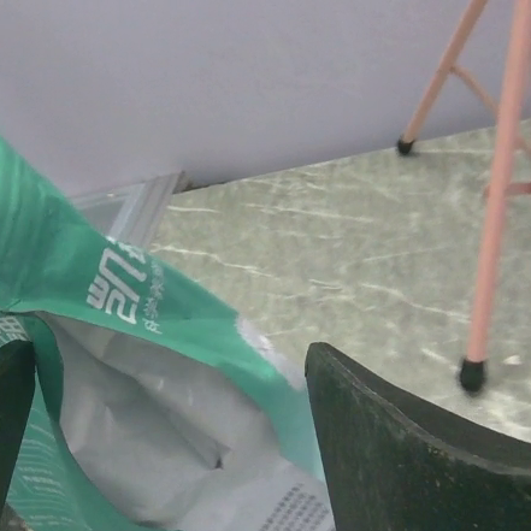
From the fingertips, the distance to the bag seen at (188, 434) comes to 0.043 m.
